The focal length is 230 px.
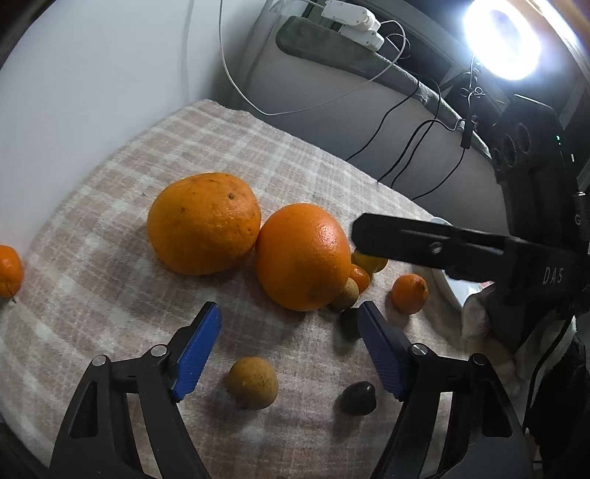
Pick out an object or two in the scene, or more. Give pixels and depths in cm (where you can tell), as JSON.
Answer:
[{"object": "bright ring lamp", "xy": [502, 37]}, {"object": "tiny mandarin", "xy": [9, 271]}, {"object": "checked cloth", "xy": [111, 295], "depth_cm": 10.7}]

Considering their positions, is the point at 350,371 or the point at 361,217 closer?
the point at 361,217

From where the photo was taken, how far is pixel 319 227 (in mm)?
130

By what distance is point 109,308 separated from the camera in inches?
4.02

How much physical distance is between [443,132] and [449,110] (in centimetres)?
5.6

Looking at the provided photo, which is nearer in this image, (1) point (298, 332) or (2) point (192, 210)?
(2) point (192, 210)

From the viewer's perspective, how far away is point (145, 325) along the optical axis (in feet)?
0.355

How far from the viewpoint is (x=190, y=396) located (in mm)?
96

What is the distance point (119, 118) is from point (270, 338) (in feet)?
0.820

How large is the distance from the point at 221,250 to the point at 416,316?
20.4cm

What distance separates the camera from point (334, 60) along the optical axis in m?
0.316

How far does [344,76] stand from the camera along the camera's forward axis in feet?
1.116

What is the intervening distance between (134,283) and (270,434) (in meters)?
0.126

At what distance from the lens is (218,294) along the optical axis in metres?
0.140

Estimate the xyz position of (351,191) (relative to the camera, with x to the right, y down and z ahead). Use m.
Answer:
(0.080, -0.070, 0.285)

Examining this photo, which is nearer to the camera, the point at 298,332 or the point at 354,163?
the point at 298,332

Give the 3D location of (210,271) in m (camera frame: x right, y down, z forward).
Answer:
(-0.047, 0.015, 0.125)

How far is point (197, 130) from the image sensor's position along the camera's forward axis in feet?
0.780
